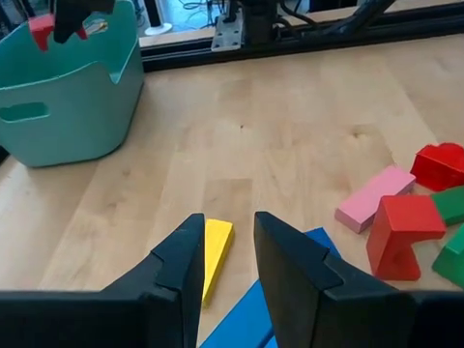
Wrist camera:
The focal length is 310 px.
From the camera's perspective, if the gripper moves sideways to knock the pink block near (x=392, y=183) aside, is the gripper side farthest from the pink block near (x=392, y=183) its left or right?
Answer:
left
Turning the image 90 degrees clockwise, in which half would the pink block near (x=392, y=183) land, bottom or top?
Answer:
bottom
